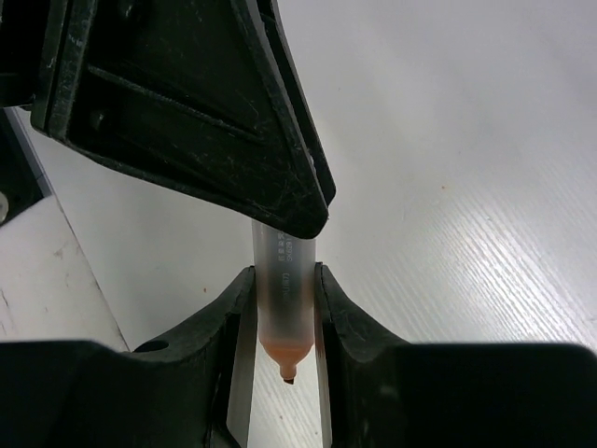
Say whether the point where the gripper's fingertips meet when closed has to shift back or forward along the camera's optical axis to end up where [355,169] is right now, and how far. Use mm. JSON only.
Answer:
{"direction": "forward", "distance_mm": 113}

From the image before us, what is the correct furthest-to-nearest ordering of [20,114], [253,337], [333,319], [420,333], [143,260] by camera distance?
[20,114] > [143,260] > [420,333] > [253,337] > [333,319]

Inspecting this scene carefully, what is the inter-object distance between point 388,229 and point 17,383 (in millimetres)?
238

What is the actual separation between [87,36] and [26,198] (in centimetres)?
27.2

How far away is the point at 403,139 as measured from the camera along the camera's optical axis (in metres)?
0.260

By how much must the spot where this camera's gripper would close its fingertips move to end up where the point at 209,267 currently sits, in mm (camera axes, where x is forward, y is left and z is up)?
(122, 62, -11)

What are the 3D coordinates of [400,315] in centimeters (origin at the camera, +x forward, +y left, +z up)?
(24.6, -6.7, -5.9)

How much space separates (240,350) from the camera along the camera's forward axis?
96 mm

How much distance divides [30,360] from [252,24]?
0.283 ft

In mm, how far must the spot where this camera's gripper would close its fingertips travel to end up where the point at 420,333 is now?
136

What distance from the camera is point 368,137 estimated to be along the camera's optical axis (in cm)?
26.4

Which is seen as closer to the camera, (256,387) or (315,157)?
(315,157)

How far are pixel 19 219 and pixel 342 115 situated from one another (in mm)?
276

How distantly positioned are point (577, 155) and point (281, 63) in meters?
0.227

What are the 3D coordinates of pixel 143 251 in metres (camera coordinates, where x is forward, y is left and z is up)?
(0.281, 0.120, -0.019)

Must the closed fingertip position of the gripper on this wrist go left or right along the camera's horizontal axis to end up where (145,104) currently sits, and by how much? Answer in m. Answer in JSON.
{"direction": "left", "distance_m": 0.038}

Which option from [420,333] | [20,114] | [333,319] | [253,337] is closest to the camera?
[333,319]

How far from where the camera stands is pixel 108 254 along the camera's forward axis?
0.285 meters

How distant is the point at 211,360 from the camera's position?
68 millimetres

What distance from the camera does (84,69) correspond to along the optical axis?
0.295 feet

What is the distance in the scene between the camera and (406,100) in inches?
10.35

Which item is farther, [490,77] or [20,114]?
[20,114]

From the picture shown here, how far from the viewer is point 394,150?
0.260 meters

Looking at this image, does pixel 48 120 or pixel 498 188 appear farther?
pixel 498 188

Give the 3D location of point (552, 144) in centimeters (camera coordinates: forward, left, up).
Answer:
(24.4, -16.9, 5.5)

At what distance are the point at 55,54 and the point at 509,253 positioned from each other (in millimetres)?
255

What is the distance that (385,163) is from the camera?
0.260 metres
